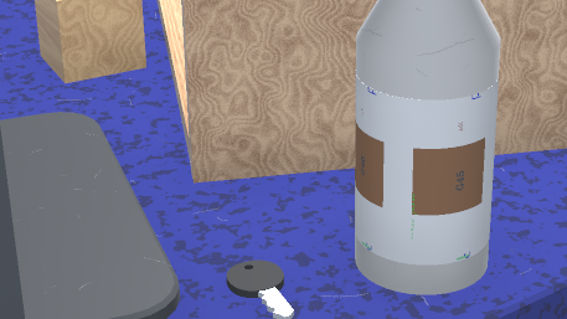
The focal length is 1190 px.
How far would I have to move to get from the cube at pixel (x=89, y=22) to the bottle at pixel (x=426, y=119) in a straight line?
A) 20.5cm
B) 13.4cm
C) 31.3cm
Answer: C
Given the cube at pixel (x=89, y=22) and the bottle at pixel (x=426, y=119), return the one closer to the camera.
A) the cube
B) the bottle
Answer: B
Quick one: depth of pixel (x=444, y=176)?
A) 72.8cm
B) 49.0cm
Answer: B
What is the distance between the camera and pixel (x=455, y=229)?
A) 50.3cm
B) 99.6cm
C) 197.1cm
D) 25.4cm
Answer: A
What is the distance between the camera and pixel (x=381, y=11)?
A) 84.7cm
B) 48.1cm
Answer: B
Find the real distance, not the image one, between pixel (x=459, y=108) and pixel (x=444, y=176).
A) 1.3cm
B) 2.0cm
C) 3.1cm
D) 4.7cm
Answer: C
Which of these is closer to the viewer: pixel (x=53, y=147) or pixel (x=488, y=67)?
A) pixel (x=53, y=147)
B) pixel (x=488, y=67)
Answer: B
